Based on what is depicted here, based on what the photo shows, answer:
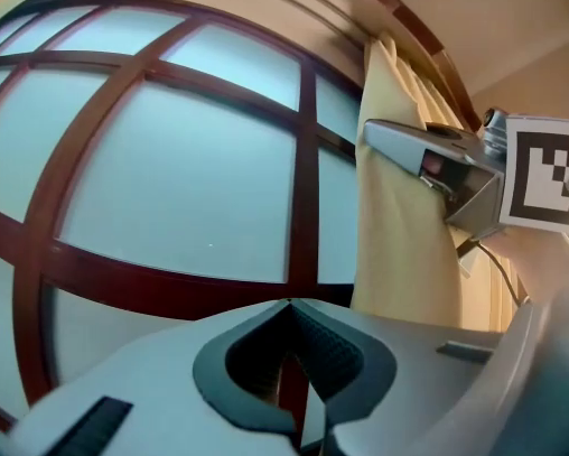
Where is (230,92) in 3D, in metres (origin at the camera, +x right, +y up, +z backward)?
(-0.081, 0.195, -0.196)

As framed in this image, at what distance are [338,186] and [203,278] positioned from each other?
8.88 inches

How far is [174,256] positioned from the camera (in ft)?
0.46

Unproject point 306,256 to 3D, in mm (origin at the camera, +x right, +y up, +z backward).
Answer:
(26, -34, -204)

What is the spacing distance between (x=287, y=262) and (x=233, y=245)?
0.206ft

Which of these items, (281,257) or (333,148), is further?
(333,148)

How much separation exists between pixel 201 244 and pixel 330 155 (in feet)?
0.78

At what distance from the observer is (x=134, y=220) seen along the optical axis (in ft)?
0.42

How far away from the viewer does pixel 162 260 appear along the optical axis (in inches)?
5.27

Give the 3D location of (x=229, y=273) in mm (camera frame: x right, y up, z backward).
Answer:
(-54, -45, -160)

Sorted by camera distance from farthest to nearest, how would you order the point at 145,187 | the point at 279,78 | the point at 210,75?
the point at 279,78
the point at 210,75
the point at 145,187

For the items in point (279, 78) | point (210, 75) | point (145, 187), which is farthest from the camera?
point (279, 78)

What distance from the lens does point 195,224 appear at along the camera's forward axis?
0.504 ft

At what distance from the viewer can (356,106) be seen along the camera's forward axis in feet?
1.18

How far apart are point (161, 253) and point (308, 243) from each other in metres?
0.16

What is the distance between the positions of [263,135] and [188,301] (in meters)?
0.22

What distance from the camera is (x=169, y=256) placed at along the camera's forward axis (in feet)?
0.45

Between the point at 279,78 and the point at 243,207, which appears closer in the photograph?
the point at 243,207

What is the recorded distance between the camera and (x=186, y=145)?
161mm

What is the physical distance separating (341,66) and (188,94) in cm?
49.1

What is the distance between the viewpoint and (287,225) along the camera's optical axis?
0.20m

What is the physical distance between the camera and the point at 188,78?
167 millimetres
